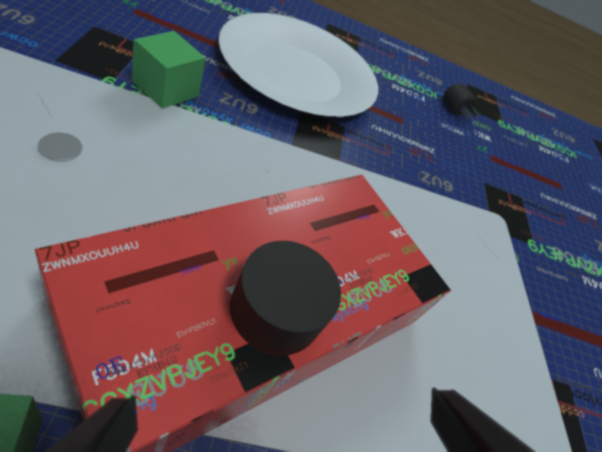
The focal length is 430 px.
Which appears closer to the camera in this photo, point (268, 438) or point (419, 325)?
point (268, 438)

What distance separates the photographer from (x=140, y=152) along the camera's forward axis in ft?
0.993

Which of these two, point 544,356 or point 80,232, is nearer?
point 80,232

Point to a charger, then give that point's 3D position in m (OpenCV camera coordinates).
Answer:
(460,101), at (0.175, -0.137, 0.476)

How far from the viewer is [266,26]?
450 millimetres

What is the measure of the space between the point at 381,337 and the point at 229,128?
0.200 meters

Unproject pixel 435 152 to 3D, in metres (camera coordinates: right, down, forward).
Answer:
(0.134, -0.074, 0.433)

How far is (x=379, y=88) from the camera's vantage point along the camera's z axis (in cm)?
47.5

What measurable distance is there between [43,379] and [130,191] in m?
0.123

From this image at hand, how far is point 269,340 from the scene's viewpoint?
18.5 cm

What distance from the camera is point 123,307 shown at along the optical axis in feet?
0.609

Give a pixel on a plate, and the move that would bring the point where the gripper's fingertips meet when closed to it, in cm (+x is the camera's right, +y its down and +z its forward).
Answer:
(298, 64), offset (0.1, -20.5, 34.4)

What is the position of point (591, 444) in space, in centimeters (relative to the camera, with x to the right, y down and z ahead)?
(18.8, 14.2, 28.0)

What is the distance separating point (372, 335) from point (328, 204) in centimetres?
8.2

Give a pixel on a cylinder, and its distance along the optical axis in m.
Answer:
(284, 298), 0.185 m

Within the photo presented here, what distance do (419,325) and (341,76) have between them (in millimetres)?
276

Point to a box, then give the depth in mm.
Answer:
(182, 289), 200 mm

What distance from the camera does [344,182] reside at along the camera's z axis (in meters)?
0.284

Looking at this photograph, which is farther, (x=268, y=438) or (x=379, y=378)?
(x=379, y=378)

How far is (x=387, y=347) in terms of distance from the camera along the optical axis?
0.892ft

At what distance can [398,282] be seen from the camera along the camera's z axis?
9.70 inches

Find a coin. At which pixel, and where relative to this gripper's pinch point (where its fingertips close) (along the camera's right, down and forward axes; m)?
(59, 147), offset (-0.152, -0.092, 0.183)

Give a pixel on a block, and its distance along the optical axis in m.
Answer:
(166, 68), 0.310 m
